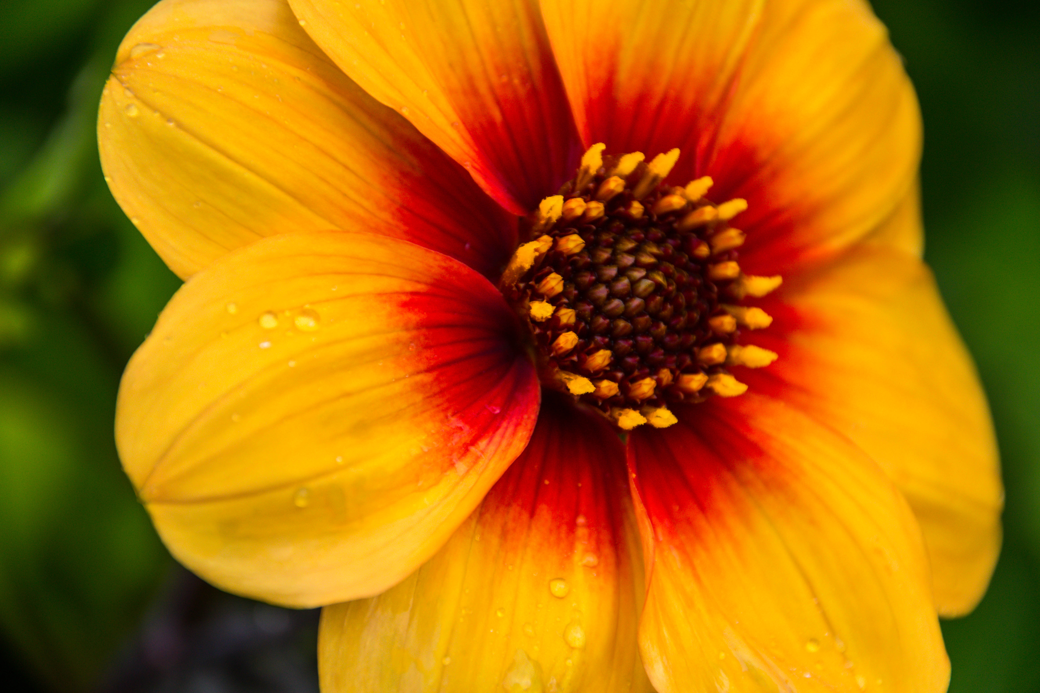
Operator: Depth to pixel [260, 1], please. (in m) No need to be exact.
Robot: around 0.11 m
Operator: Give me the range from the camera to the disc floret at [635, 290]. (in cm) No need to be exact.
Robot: around 11 cm
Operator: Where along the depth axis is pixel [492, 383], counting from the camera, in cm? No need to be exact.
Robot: around 11 cm
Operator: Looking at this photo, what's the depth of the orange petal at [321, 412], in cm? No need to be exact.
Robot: around 10 cm
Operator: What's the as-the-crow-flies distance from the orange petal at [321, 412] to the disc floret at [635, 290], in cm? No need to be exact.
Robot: around 3 cm
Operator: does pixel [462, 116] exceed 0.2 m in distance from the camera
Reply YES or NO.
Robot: NO
